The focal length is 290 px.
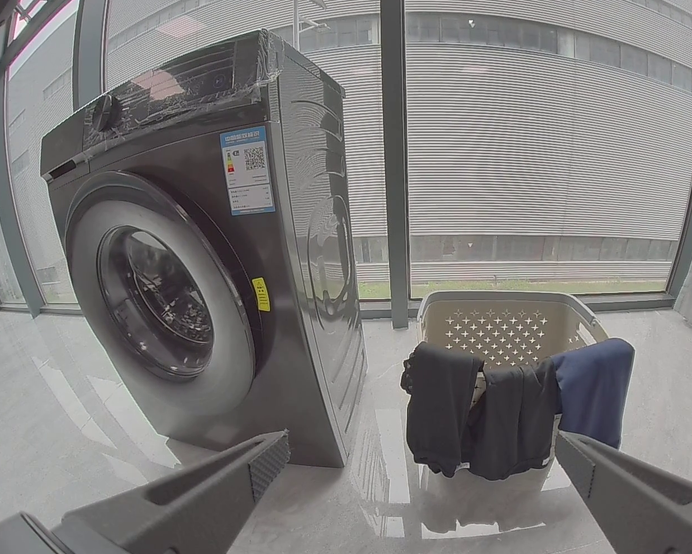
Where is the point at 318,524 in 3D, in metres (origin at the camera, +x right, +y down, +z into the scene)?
(-0.085, 0.514, 0.502)

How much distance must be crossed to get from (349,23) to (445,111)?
473mm

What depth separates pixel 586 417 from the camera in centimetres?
35.5

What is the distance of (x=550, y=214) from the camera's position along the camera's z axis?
989 millimetres

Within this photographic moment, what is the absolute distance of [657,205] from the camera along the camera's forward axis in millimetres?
832

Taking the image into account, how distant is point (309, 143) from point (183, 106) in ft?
0.652

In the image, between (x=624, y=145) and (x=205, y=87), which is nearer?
(x=205, y=87)

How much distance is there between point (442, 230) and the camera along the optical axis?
111.8cm

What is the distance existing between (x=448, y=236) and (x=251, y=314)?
907mm

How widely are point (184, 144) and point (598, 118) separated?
1345 millimetres

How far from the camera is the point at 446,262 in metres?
1.166

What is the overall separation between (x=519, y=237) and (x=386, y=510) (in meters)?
1.077

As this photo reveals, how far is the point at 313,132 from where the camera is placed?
0.477 metres

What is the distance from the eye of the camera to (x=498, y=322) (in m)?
0.638

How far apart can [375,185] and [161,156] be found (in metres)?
0.783

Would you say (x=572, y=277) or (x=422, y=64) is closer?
(x=422, y=64)

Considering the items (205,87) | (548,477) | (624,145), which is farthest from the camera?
(624,145)

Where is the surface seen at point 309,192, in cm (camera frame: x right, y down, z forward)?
(-6.1, -13.7, 47.3)

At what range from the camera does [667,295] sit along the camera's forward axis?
91.7 centimetres

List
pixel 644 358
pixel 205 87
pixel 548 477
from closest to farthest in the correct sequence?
pixel 205 87, pixel 548 477, pixel 644 358

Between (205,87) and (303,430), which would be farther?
(303,430)

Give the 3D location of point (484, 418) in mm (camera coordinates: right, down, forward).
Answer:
(222, 240, 415)

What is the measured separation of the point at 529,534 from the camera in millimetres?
372
